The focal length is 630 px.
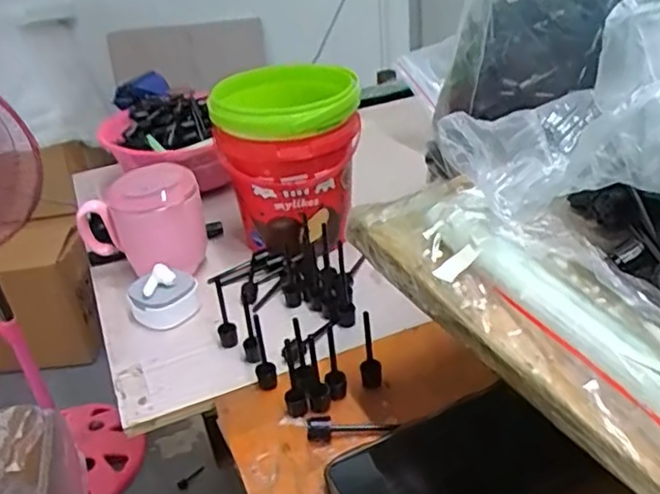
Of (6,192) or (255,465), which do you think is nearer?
(255,465)

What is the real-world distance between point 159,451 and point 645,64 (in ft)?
4.312

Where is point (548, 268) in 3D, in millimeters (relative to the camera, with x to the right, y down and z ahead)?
(104, 10, 301)

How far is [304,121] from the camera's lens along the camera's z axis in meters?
0.516

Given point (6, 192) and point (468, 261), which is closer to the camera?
point (468, 261)

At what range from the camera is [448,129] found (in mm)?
312

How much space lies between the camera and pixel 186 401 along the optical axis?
0.457m

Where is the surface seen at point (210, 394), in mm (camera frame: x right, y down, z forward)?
(-88, 108, 461)

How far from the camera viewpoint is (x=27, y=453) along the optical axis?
2.655 feet

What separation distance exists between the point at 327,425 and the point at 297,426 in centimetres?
2.4

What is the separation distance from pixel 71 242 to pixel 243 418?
116.5 centimetres

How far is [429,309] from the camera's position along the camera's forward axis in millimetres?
332

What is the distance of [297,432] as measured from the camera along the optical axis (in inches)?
16.44

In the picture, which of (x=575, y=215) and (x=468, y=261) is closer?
(x=468, y=261)

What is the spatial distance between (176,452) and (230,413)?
39.83 inches

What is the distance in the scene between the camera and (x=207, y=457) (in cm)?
130.8

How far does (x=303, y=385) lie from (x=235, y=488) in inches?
36.12

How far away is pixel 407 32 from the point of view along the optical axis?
1.811 m

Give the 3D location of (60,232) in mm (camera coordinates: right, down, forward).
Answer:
(-639, -34, 1496)

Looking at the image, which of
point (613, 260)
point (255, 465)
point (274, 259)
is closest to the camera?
point (613, 260)

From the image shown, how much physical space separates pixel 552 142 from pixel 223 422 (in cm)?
28.1

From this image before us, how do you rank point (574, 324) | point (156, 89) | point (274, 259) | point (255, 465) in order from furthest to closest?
point (156, 89)
point (274, 259)
point (255, 465)
point (574, 324)

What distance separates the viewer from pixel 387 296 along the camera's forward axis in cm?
54.9
